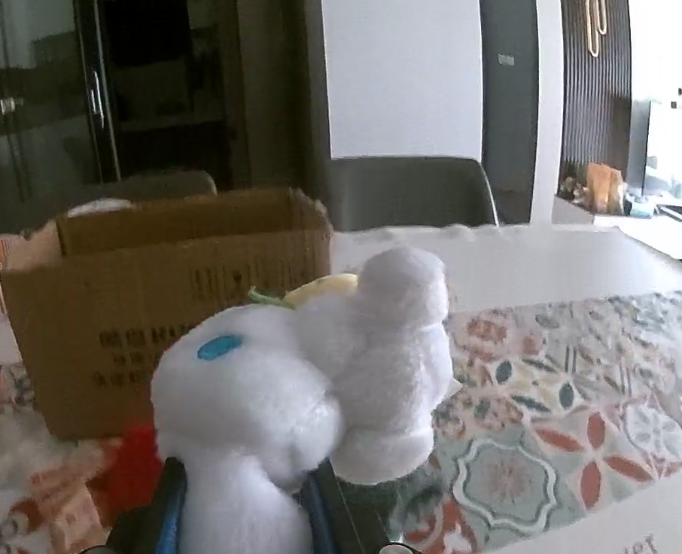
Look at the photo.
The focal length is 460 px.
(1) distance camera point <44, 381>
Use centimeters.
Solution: 28.9
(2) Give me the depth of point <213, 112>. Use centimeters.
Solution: 162.8
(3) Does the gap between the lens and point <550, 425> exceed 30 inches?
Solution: no
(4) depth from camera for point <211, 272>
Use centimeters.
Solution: 29.0
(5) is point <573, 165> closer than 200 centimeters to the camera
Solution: no
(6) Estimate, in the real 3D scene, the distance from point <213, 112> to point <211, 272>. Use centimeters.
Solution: 152.3
